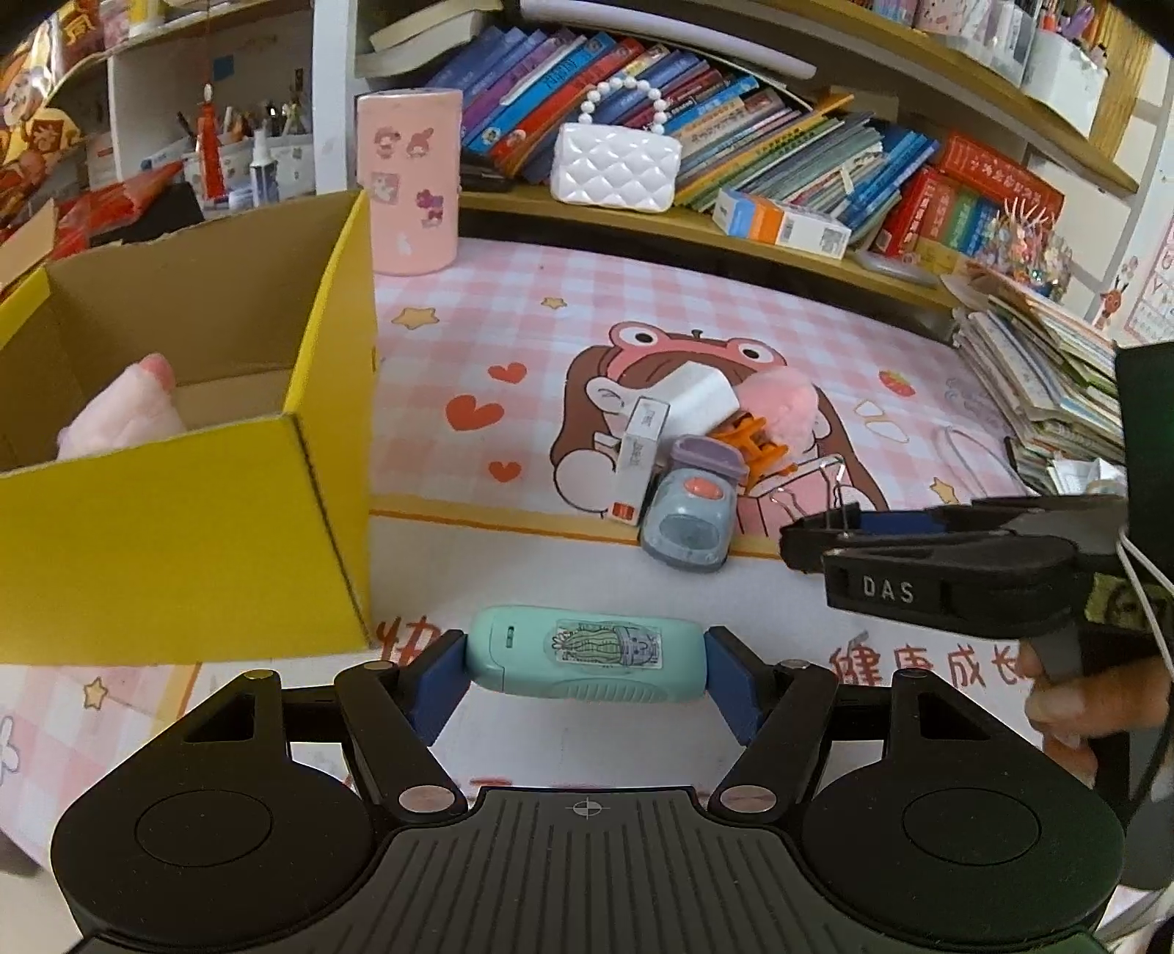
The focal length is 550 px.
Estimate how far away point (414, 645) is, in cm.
20.4
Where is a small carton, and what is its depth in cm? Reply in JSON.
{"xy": [637, 448], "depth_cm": 23.1}
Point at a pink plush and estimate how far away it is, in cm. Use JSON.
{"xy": [780, 395], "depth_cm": 26.6}
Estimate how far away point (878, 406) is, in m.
0.387
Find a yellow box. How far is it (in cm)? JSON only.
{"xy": [218, 541], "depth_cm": 13.3}
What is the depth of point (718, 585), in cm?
24.6
